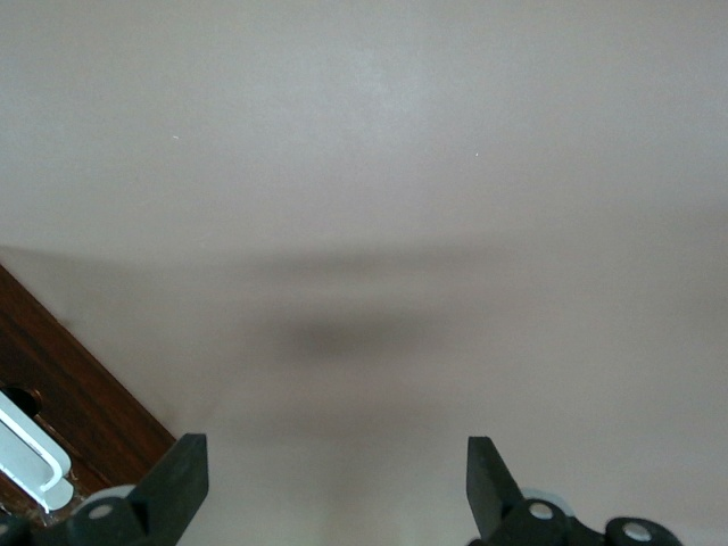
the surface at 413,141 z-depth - 19.5 in
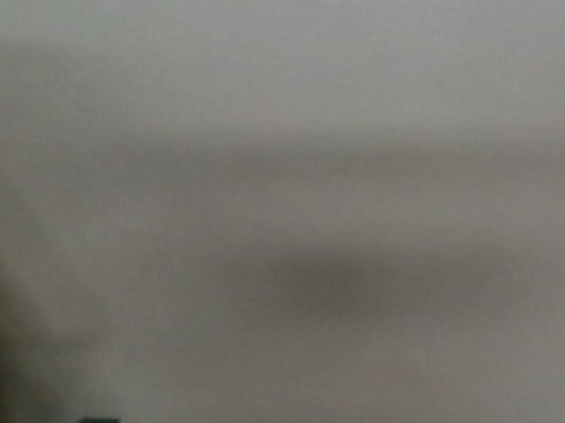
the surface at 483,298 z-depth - 22.5 in
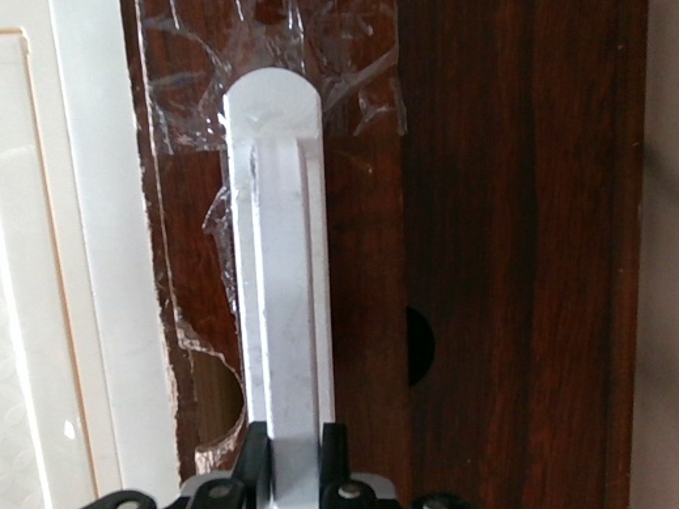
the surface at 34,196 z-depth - 8.1 in
